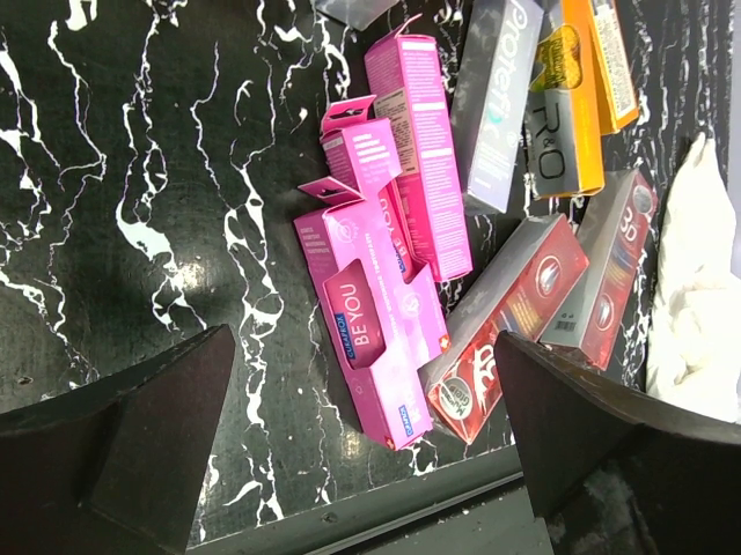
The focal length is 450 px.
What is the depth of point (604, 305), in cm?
41.7
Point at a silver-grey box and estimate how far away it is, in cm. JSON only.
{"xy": [488, 112], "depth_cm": 32.2}
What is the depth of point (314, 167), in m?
0.289
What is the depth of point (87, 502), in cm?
7.2
